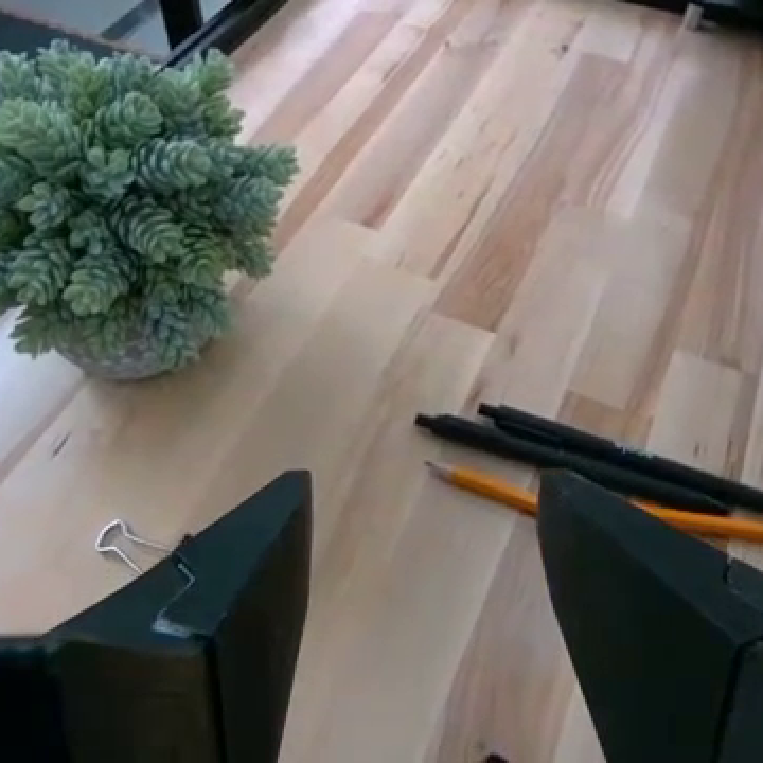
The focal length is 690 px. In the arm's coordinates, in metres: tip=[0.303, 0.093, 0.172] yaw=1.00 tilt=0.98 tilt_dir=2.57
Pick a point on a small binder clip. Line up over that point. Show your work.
Small binder clip: at (126, 545)
Where the gripper would land: (411, 727)
Offset right in the picture ≈ -0.122 m
Offset up in the picture ≈ 0.073 m
Picture right, in the arm's axes = (cos(yaw), sin(yaw)) = (cos(1.00), sin(1.00)) = (0.540, 0.841)
Picture up, in the arm's axes = (-sin(yaw), cos(yaw)) = (-0.841, 0.540)
Move = offset right · picture right + offset up · picture up = -0.122 · (0.540, 0.841) + 0.073 · (-0.841, 0.540) = (-0.127, -0.063) m
Target = tip + move = (0.303, 0.093) + (-0.127, -0.063) = (0.176, 0.030) m
Distance to move = √((-0.127)² + (-0.063)²) = 0.142 m
Lined up before the move (within 0.02 m)? 0.142 ≥ 0.02, so no
